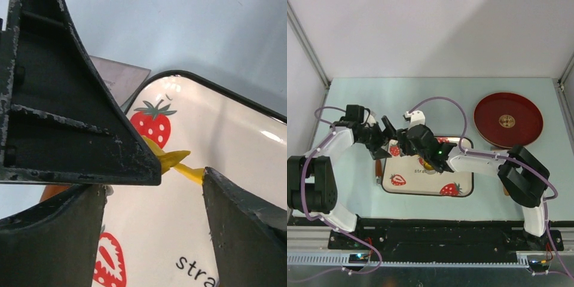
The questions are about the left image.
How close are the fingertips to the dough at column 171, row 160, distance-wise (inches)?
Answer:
0.6
